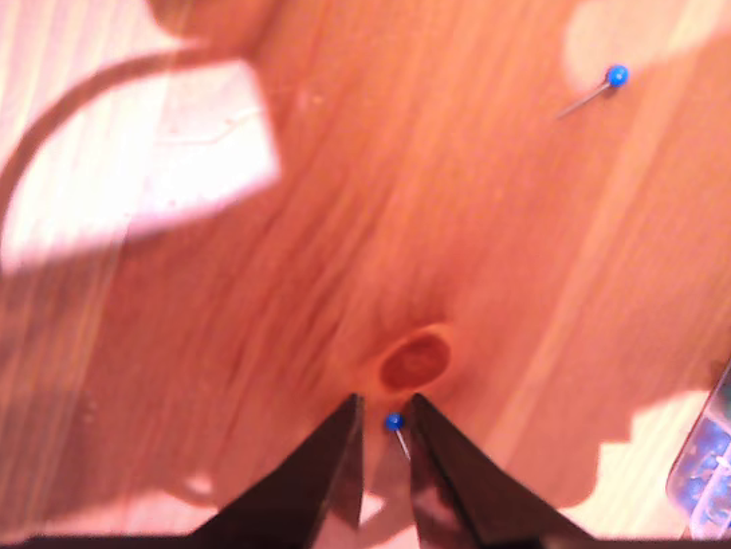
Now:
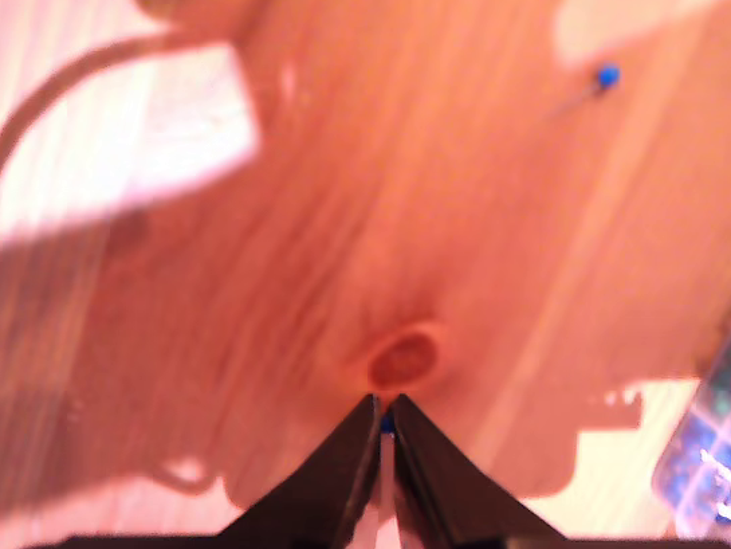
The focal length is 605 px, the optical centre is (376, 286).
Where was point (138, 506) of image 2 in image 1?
[151, 508]
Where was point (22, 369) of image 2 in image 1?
[38, 370]
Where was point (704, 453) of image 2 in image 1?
[719, 458]
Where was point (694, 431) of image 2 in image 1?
[708, 436]
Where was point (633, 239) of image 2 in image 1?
[645, 240]
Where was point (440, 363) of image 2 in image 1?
[452, 364]
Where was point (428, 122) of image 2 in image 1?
[439, 124]
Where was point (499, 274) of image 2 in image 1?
[510, 275]
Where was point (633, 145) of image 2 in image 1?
[644, 145]
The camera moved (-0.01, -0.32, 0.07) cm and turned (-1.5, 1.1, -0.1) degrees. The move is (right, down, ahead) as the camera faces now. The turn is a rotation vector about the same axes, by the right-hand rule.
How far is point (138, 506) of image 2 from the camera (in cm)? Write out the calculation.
Same point in image 1: (151, 508)
Lens distortion: small
Corrected for the turn = (151, 508) rotated by (1.5, -1.1, 0.1) degrees = (139, 491)
Parallax in y = 491 − 506 = -15 px
Pixels from centre = 491 − 286 = 205 px
Depth = (focal length × move down − pixels from centre × move ahead) / parallax = (605 × (-0.32) − 205 × 0.07) / (-15) = (-193.6 − 14.35) / (-15) = -207.95 / (-15) = 13.9 cm
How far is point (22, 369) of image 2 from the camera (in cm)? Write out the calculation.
Same point in image 1: (38, 370)
Lens distortion: small
Corrected for the turn = (38, 370) rotated by (1.5, -1.1, 0.1) degrees = (24, 354)
Parallax in y = 354 − 369 = -15 px
Pixels from centre = 354 − 286 = 68 px
Depth = (focal length × move down − pixels from centre × move ahead) / parallax = (605 × (-0.32) − 68 × 0.07) / (-15) = (-193.6 − 4.76) / (-15) = -198.36 / (-15) = 13.2 cm
